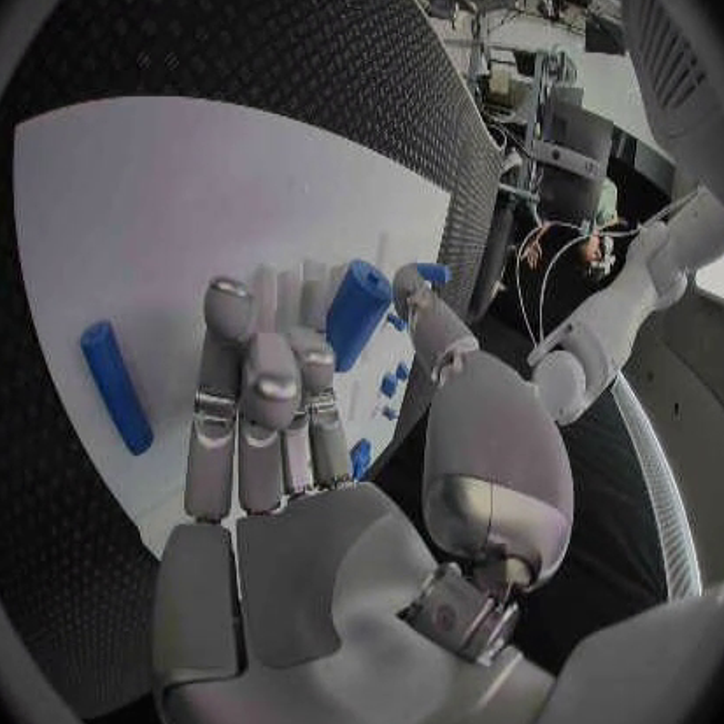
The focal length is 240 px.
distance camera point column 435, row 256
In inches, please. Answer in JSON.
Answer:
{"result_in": 12.1}
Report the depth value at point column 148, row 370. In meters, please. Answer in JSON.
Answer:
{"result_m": 0.086}
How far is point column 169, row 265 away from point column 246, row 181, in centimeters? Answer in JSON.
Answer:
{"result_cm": 4.9}
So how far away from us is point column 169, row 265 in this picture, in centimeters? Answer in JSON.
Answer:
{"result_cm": 7.9}
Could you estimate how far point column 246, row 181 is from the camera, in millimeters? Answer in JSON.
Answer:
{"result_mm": 93}
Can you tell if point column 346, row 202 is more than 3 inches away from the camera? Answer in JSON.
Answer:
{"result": true}
